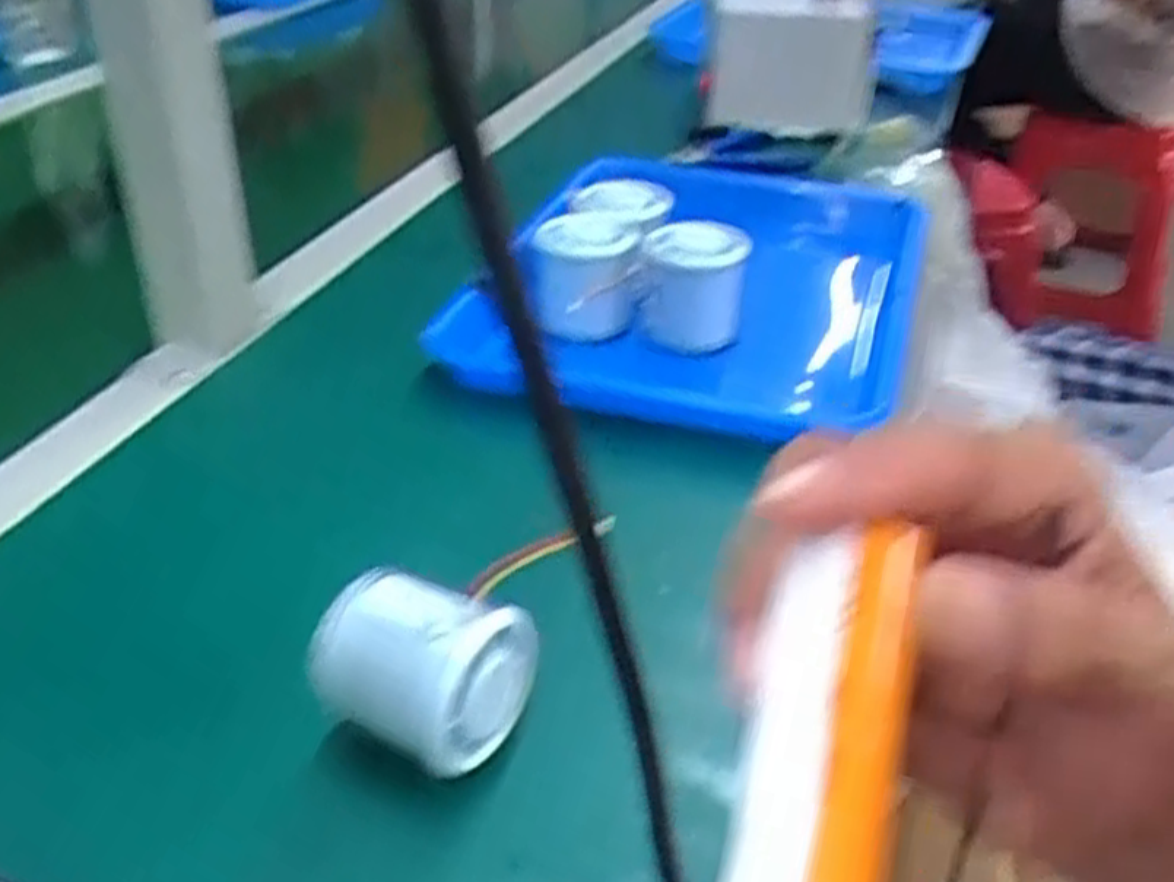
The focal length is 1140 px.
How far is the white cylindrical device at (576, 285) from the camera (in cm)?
66.9
